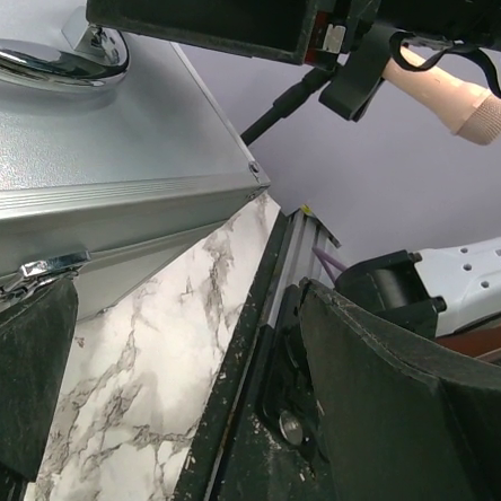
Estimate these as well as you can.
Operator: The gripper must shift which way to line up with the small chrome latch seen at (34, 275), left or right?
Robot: Left, as far as I can tell.
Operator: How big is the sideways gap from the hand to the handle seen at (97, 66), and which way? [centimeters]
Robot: Roughly 2.9 cm left.
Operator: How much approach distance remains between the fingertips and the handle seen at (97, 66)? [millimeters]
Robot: Looks like 64 mm.
